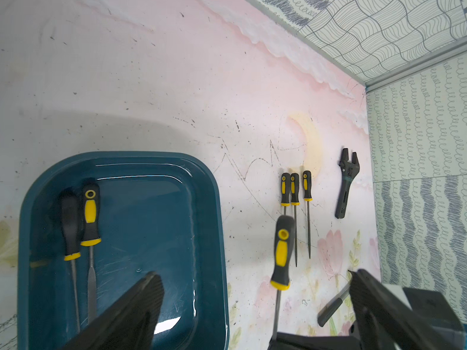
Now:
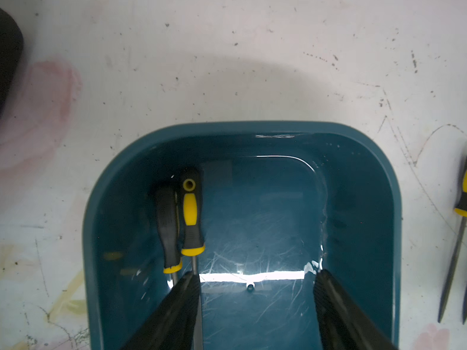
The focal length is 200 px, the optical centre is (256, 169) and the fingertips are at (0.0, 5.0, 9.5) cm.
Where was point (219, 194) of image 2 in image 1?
[114, 202]
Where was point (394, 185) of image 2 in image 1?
[214, 182]
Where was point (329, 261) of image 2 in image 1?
[196, 240]
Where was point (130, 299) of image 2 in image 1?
[35, 286]
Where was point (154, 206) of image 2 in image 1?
[60, 211]
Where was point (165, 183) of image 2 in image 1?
[70, 194]
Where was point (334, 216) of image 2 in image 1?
[197, 210]
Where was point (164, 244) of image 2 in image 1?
[66, 238]
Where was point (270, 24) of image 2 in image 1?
[150, 100]
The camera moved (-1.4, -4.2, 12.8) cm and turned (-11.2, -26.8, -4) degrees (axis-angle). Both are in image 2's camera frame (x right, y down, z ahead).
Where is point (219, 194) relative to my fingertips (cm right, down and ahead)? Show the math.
Match in image 1: (114, 202)
Lens distortion: small
Without the rotation = (114, 202) rotated by (11.2, 26.8, 4) degrees = (226, 154)
Parallax in y = 154 − 194 = -40 px
Pixels from centre = 154 − 169 = -15 px
Depth = (focal length × move down − pixels from centre × move ahead) ÷ parallax = (200 × (-4.2) − (-15) × 12.8) ÷ (-40) = (-840 − (-192)) ÷ (-40) = -648 ÷ (-40) = 16.2 cm
Right of the camera = (x − centre x) × depth ÷ focal length = (219 − 256) × 16.2 ÷ 200 = -3.0 cm
Down from the camera = (y − centre y) × depth ÷ focal length = (194 − 169) × 16.2 ÷ 200 = 2.0 cm
Offset = (right, down, depth) − fingertips = (-3.0, 2.0, 16.2) − (0.0, 5.0, 9.5) = (-3.0, -3.0, 6.7) cm
Would closing now pinch that exact spot? no
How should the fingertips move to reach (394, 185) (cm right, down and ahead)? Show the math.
Match in image 1: (214, 182)
Lens distortion: small
Without the rotation = (214, 182) rotated by (11.2, 26.8, 4) degrees = (310, 142)
Parallax in x = 310 − 394 = -84 px
Pixels from centre = 310 − 256 = 54 px
Depth = (focal length × move right − pixels from centre × move ahead) ÷ parallax = (200 × (-1.4) − 54 × 12.8) ÷ (-84) = (-280 − 691.2) ÷ (-84) = -971.2 ÷ (-84) = 11.6 cm
Right of the camera = (x − centre x) × depth ÷ focal length = (394 − 256) × 11.6 ÷ 200 = 8.0 cm
Down from the camera = (y − centre y) × depth ÷ focal length = (185 − 169) × 11.6 ÷ 200 = 0.9 cm
Offset = (right, down, depth) − fingertips = (8.0, 0.9, 11.6) − (0.0, 5.0, 9.5) = (8.0, -4.1, 2.1) cm
Would closing now pinch that exact spot? no
